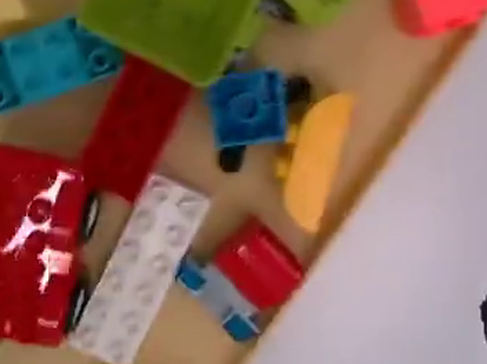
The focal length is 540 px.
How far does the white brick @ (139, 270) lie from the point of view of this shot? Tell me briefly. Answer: Looks like 26.1 cm.
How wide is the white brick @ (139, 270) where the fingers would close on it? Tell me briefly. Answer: About 3.2 cm.
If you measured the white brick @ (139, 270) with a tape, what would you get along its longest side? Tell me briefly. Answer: That's around 9.9 cm.
